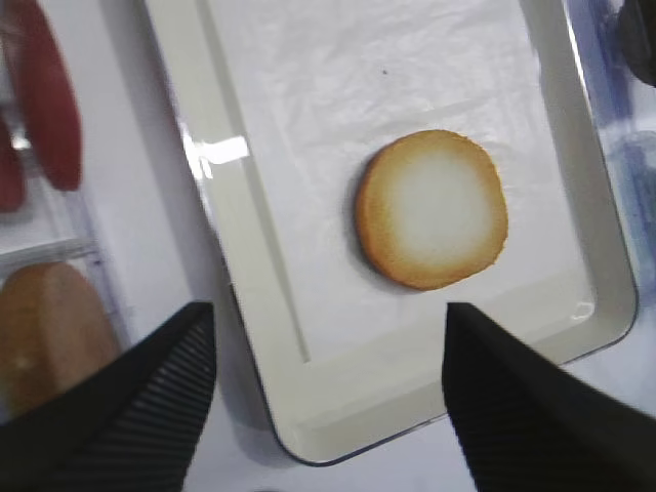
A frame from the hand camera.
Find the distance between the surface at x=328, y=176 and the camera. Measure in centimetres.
29.8 centimetres.
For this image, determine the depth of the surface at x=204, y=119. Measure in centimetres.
27.8 centimetres.
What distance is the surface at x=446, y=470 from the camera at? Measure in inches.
12.6 inches.
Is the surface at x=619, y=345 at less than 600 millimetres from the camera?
Yes.
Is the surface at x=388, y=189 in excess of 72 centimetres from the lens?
No.
